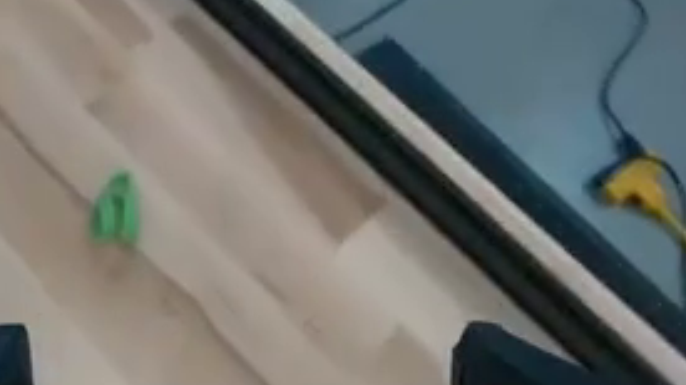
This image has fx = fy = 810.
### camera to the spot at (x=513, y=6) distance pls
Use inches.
Around 60.6in.

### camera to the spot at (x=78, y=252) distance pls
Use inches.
Around 17.2in.

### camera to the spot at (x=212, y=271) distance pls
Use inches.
Around 17.5in.

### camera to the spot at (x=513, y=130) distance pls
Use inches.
Around 56.9in.

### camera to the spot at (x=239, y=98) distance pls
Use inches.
Around 19.0in.

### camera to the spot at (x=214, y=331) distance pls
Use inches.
Around 17.1in.

